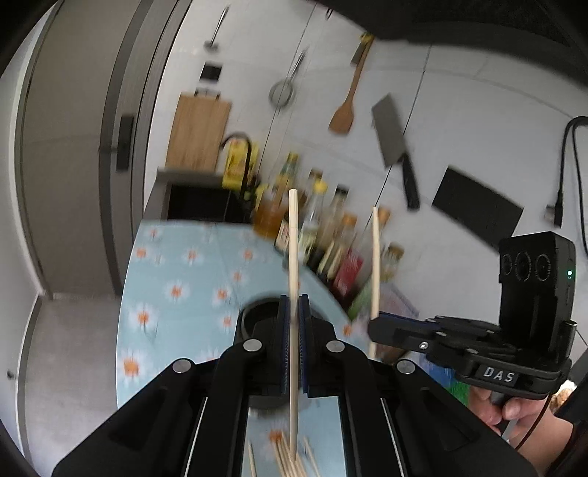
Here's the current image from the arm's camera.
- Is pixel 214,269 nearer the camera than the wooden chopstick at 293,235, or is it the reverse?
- the wooden chopstick at 293,235
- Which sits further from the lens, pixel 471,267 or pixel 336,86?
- pixel 336,86
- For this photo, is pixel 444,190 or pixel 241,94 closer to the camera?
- pixel 444,190
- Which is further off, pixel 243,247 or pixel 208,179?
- pixel 208,179
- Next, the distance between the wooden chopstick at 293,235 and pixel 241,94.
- about 105.9 centimeters
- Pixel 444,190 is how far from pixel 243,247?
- about 52.6 centimeters
